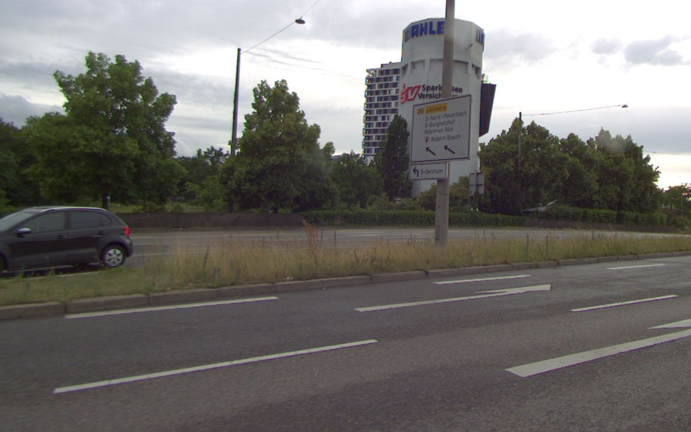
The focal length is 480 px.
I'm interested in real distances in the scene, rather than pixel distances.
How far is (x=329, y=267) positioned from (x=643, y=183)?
74.2 meters

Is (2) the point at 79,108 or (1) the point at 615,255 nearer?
(1) the point at 615,255

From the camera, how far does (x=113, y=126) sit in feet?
96.5

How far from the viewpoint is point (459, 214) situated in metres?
40.2

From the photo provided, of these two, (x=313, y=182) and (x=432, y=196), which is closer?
(x=313, y=182)

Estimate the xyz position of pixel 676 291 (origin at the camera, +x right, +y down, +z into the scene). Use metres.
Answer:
(5.83, 1.29, 8.08)

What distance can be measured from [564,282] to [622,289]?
1.12 meters

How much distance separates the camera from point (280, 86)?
1293 inches

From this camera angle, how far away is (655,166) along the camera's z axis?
242 feet

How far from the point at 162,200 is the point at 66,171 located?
213 inches

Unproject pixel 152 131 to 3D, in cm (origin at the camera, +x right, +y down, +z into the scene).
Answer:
(-1164, -500, 3055)

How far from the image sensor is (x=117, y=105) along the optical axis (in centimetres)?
2865

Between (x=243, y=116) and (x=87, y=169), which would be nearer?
(x=87, y=169)

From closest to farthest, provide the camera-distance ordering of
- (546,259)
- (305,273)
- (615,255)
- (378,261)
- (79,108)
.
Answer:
(305,273) < (378,261) < (546,259) < (615,255) < (79,108)

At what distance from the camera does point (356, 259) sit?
10.7 m

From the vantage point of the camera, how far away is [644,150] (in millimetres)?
66533

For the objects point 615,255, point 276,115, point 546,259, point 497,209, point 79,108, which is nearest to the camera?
point 546,259

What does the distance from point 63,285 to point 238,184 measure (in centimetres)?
2316

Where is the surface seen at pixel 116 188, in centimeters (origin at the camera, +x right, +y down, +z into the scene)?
(-1286, -153, 2872)

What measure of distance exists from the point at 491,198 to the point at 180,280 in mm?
40424

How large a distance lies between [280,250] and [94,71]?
73.0 feet

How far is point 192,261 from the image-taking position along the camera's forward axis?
1002 cm

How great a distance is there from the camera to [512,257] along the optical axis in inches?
507
